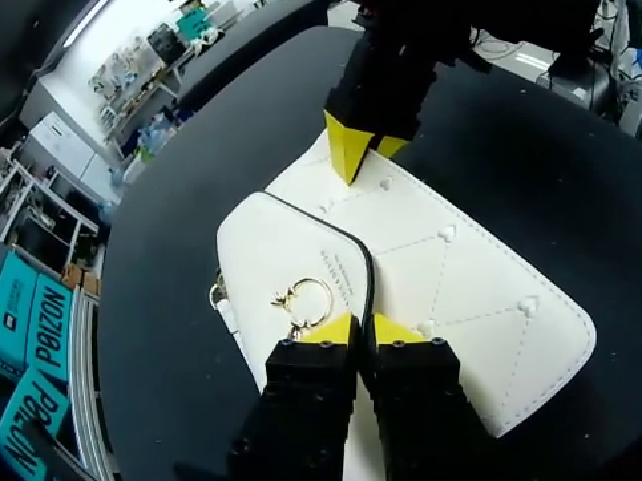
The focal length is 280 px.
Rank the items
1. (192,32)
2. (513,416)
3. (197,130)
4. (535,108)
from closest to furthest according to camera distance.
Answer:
(513,416)
(535,108)
(197,130)
(192,32)

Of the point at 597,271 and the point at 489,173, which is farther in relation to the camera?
the point at 489,173

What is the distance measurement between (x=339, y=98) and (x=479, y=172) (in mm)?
109

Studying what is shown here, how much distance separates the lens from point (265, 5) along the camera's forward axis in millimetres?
1329

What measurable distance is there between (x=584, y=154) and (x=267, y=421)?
0.23m

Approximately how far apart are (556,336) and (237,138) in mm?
415

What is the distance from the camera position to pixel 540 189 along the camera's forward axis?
13.8 centimetres

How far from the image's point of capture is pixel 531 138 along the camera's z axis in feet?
0.51

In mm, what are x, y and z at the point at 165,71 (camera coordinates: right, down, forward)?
(-2462, -2425, 3196)

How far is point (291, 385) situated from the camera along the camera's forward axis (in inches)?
3.07

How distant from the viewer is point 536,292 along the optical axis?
0.09 metres

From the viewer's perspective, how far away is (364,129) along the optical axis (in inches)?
5.68

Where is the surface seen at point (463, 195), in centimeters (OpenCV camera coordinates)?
(9.3, -2.9, 16.7)

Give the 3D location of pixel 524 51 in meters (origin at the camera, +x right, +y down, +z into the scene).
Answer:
(1.194, -1.146, 1.074)

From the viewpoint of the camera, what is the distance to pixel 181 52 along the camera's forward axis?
125.30 inches

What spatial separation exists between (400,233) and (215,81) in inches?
38.56

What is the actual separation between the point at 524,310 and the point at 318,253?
107mm

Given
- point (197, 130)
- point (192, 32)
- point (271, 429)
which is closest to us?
point (271, 429)

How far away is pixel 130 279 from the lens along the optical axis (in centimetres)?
37.7

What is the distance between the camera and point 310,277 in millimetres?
149

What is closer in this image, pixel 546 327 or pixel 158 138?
pixel 546 327

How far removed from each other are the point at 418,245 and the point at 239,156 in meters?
0.28
